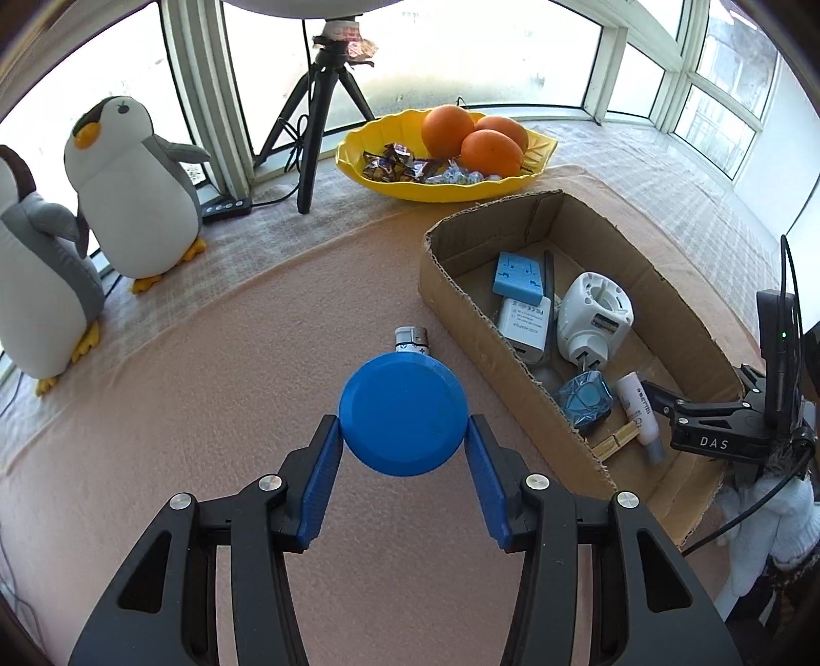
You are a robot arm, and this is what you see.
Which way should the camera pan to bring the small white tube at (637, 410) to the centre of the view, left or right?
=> right
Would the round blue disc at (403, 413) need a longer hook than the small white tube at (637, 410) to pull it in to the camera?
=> no
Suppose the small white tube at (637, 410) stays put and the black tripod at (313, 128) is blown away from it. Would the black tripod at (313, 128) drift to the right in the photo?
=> no
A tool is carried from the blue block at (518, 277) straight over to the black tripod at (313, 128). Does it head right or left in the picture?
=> left
